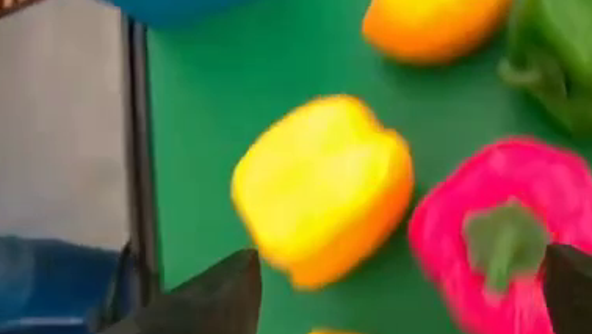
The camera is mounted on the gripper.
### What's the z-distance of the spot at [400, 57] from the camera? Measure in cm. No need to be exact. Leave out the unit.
27

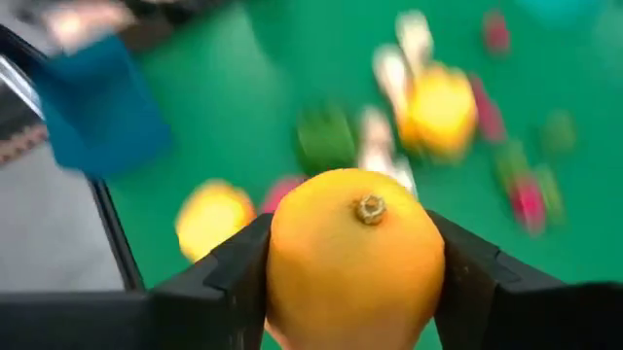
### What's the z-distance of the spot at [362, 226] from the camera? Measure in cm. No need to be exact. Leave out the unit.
8

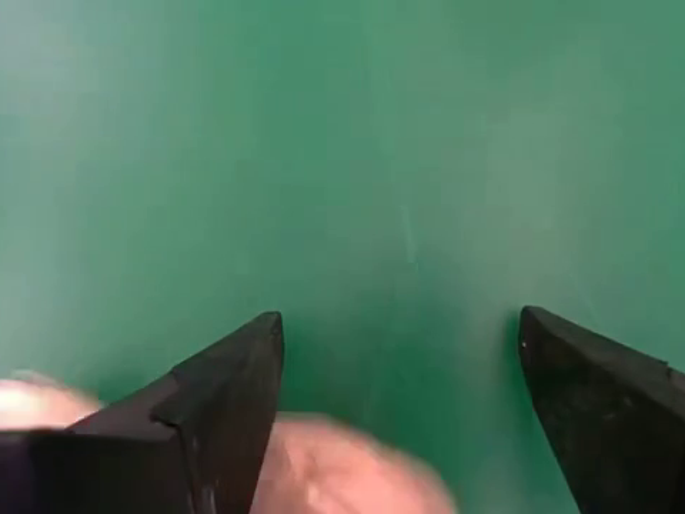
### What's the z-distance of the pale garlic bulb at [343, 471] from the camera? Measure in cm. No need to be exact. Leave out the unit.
11

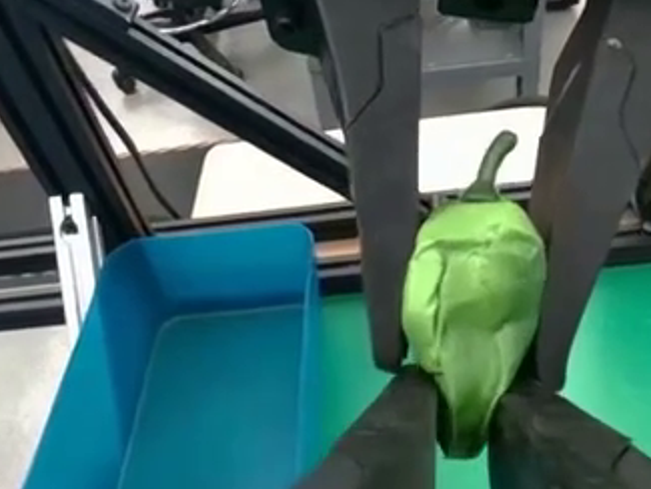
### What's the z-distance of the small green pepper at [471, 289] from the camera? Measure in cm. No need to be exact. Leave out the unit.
10

